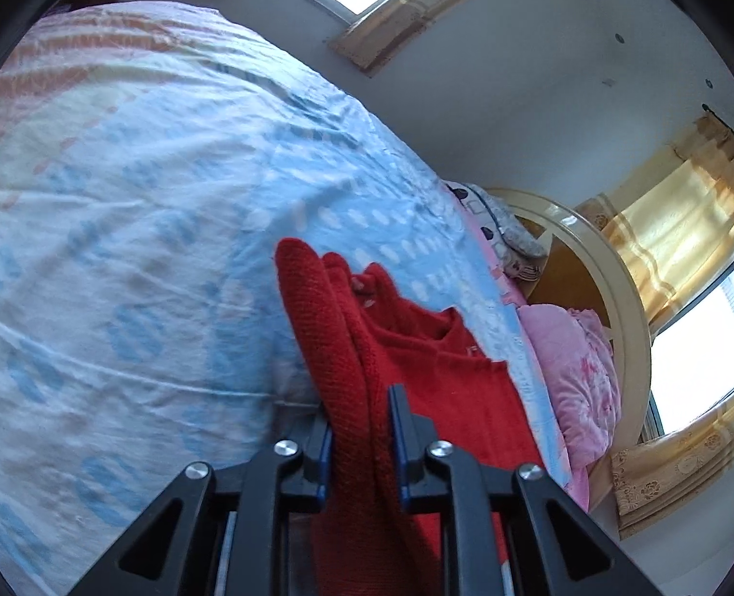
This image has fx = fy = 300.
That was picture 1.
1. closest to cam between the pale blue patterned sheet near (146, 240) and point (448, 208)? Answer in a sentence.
The pale blue patterned sheet near (146, 240) is the nearer one.
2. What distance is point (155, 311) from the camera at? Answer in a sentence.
I'd estimate 11.0 cm.
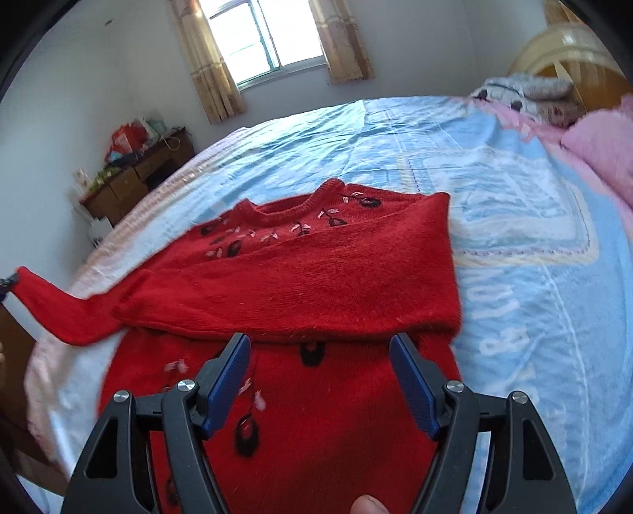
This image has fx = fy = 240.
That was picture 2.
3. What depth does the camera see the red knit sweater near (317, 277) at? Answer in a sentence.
It's about 20.4 cm away.
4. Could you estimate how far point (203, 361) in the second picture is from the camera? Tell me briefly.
About 17.5 cm from the camera.
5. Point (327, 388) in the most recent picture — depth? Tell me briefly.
13.9 cm.
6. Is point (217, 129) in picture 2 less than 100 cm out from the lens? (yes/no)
no
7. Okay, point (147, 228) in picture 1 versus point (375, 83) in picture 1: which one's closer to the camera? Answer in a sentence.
I'd say point (147, 228) in picture 1.
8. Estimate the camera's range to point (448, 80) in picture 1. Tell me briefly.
Looks like 151.8 cm.
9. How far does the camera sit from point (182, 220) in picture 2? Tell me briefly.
Around 42.4 cm.
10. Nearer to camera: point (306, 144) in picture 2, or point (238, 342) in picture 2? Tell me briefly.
Should be point (238, 342) in picture 2.
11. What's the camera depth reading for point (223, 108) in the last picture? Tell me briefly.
164.0 cm from the camera.
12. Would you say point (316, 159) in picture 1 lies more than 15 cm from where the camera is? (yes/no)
yes
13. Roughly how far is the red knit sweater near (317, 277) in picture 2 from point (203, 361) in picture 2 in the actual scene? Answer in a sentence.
It comes to 12.0 cm.
